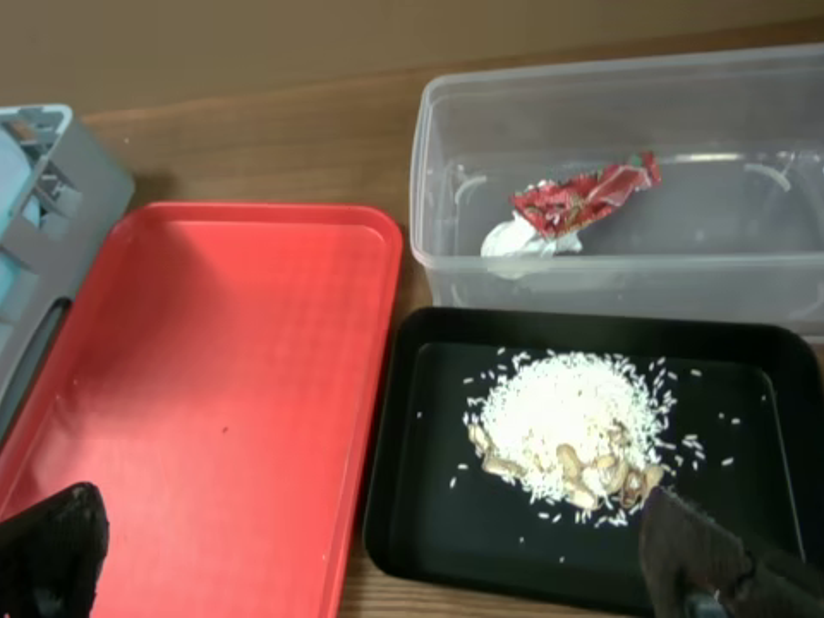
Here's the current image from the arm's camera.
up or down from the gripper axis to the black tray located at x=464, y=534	down
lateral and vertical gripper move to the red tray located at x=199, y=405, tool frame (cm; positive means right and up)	(-14.1, -18.7)
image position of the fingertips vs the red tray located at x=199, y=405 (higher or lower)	lower
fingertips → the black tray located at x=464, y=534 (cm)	30.0
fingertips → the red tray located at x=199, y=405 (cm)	38.3
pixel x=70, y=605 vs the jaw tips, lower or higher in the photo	lower
